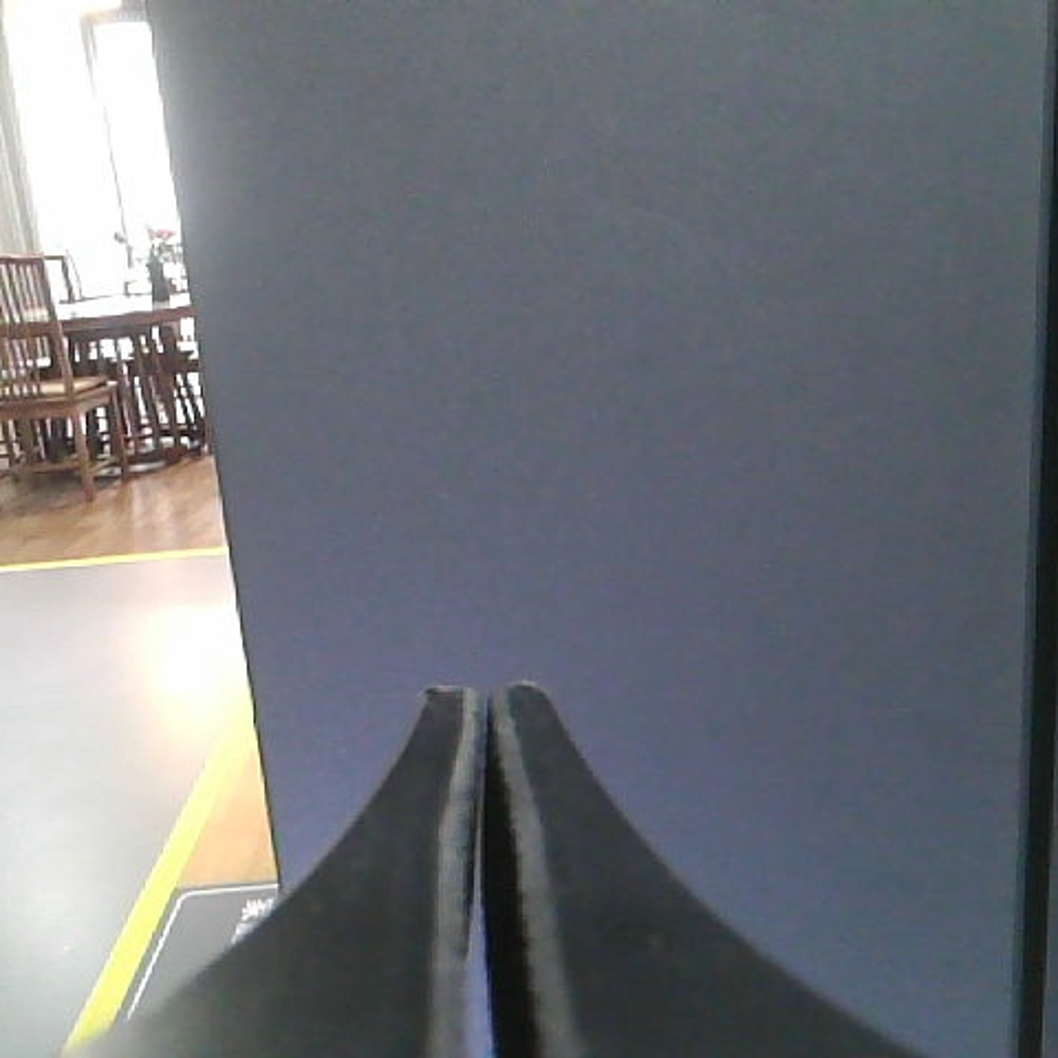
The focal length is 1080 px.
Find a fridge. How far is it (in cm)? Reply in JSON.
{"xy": [644, 395], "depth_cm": 50.6}
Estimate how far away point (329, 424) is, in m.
0.510
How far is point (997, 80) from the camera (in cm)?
46.2
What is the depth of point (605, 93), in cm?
47.3
